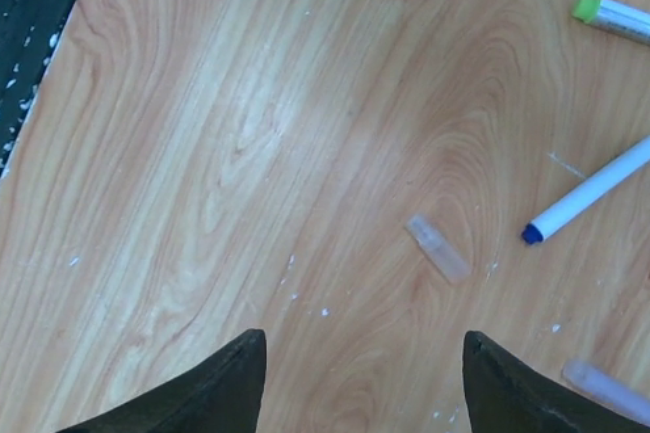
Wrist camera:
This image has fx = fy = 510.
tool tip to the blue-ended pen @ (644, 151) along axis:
10.0 cm.
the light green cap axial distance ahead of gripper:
14.0 cm.
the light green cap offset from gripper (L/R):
9.8 cm to the right.
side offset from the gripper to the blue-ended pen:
12.5 cm to the right.
